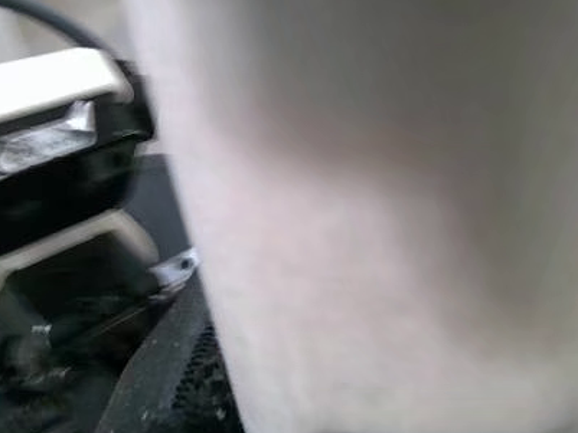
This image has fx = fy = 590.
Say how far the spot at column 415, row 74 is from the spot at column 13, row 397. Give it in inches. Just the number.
6.6
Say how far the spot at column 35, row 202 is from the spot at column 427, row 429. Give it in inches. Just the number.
4.6
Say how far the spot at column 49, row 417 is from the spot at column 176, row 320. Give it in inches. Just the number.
4.2
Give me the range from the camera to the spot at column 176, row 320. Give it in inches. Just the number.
2.9
